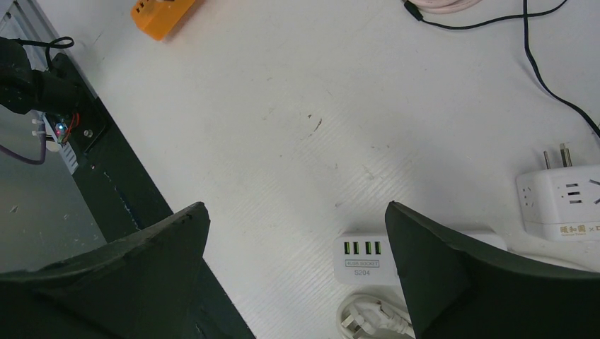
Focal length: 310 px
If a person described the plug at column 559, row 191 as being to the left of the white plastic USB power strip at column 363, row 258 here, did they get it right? no
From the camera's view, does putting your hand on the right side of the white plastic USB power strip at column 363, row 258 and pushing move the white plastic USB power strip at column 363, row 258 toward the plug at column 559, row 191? no
